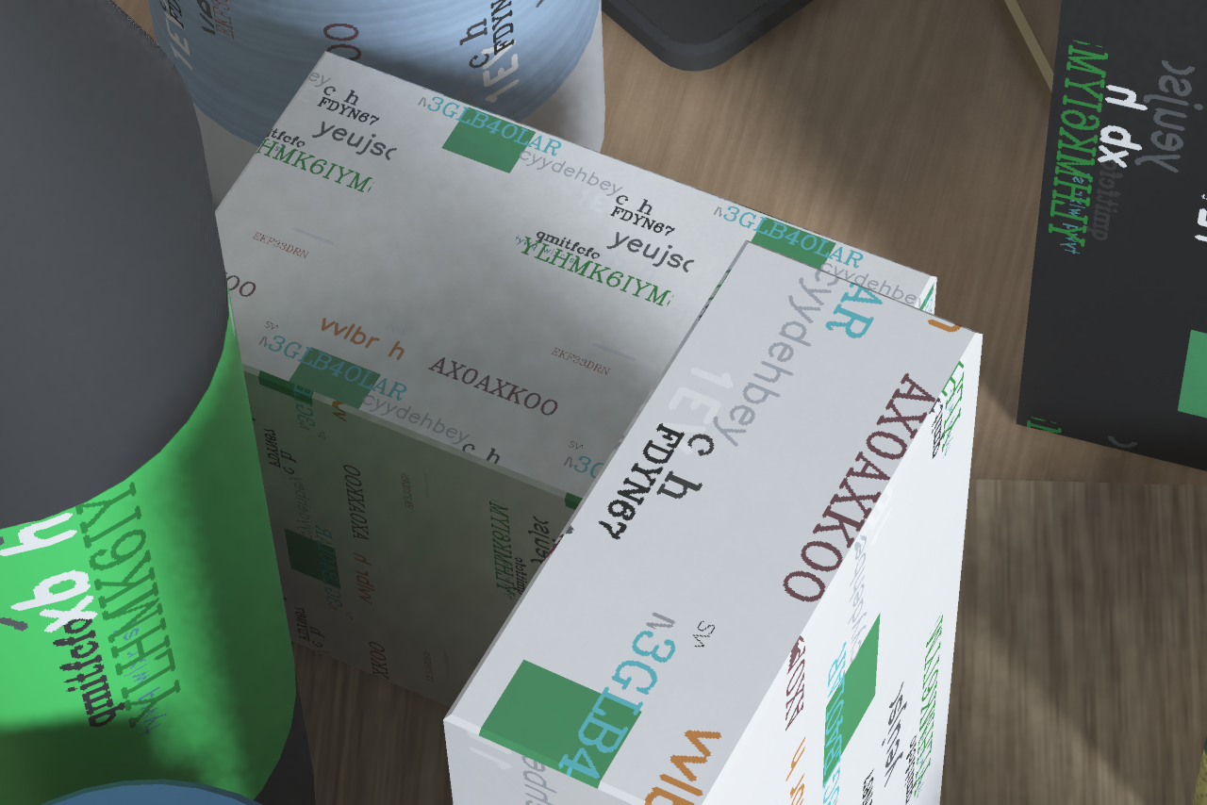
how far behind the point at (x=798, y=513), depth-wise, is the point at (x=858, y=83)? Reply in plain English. Seen from the camera, the point at (x=858, y=83) lies further off than the point at (x=798, y=513) by about 278 mm.
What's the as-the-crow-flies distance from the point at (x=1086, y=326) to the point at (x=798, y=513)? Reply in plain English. A string stretched from the point at (x=1086, y=326) to the point at (x=798, y=513) would measure 207 mm.
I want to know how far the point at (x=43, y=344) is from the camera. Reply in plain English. The point at (x=43, y=344) sits 531 mm from the camera.
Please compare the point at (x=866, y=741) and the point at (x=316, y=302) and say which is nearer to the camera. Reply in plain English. Of the point at (x=866, y=741) and the point at (x=316, y=302), the lower depth value goes to the point at (x=866, y=741).
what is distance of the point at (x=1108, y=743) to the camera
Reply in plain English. The point at (x=1108, y=743) appears at a camera distance of 706 mm.
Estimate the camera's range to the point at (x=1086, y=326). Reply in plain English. The point at (x=1086, y=326) sits 715 mm from the camera.
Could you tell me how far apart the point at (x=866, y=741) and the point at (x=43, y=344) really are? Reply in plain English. The 3D distance between the point at (x=866, y=741) and the point at (x=43, y=344) comes to 135 mm.
